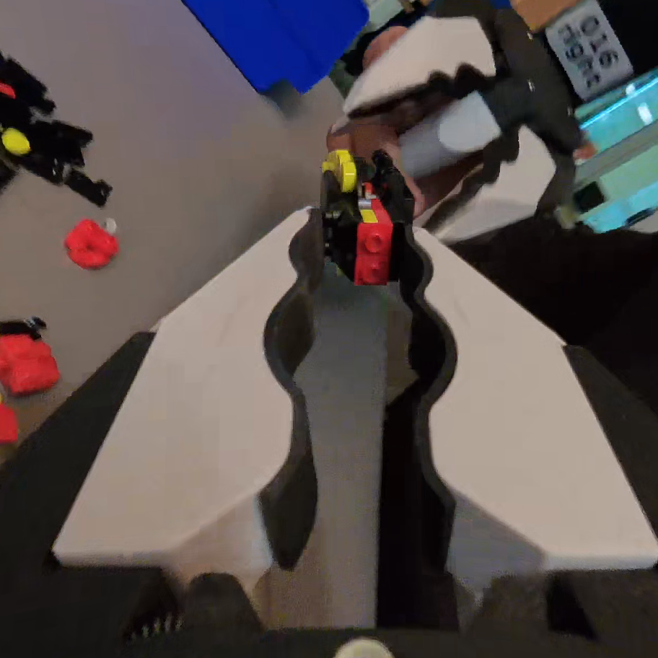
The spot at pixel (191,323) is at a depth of 3.9 in.
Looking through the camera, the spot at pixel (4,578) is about 2.6 in away.
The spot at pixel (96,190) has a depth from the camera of 8.9 in.
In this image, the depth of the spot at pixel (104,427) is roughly 3.3 in.
